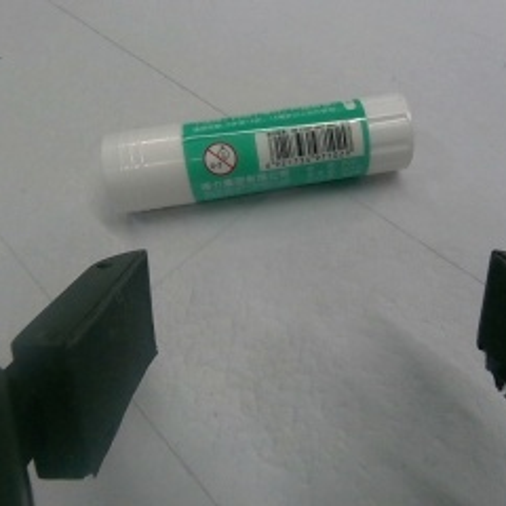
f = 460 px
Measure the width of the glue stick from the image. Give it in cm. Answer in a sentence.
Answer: Side to side, the width of the glue stick is about 2.3cm.
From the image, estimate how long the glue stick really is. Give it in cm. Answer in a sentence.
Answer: Judging from the image, the glue stick is about 9.6cm long.
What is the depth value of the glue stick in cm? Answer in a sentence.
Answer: The glue stick is at a depth of 13.9cm.
